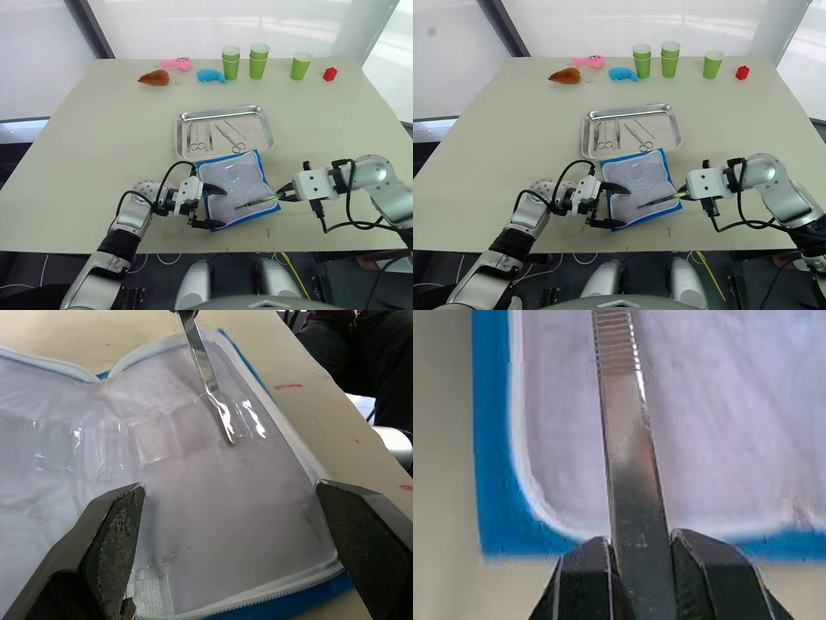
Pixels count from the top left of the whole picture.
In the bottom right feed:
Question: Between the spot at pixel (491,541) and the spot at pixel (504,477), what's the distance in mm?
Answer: 15

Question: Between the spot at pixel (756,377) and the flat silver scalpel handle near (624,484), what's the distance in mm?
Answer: 67

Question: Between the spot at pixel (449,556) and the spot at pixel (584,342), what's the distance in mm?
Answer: 63

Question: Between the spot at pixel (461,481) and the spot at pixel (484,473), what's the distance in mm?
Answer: 6

